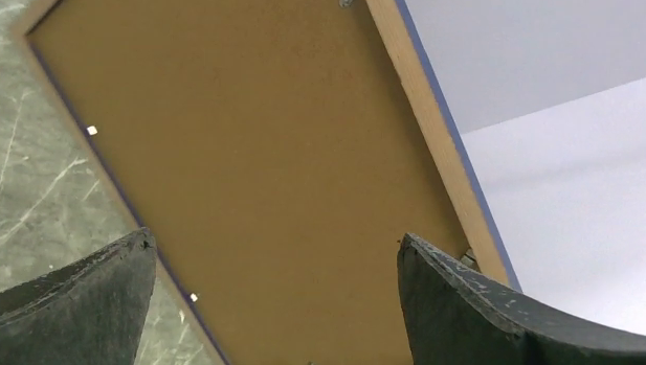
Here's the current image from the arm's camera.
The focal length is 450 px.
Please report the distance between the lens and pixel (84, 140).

It's roughly 41.7 cm from the lens.

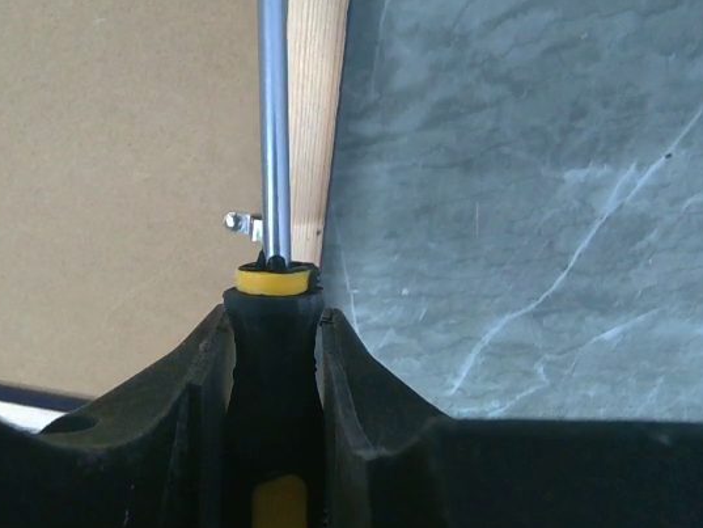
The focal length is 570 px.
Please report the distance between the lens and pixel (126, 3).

It's roughly 15.5 cm from the lens.

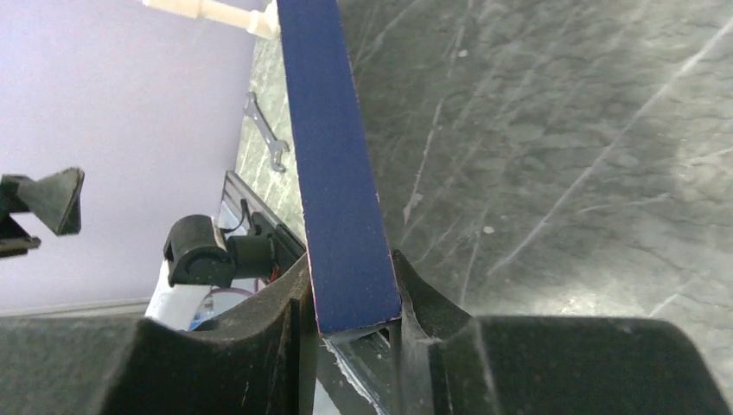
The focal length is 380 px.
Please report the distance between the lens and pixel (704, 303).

It's roughly 17.6 cm from the lens.

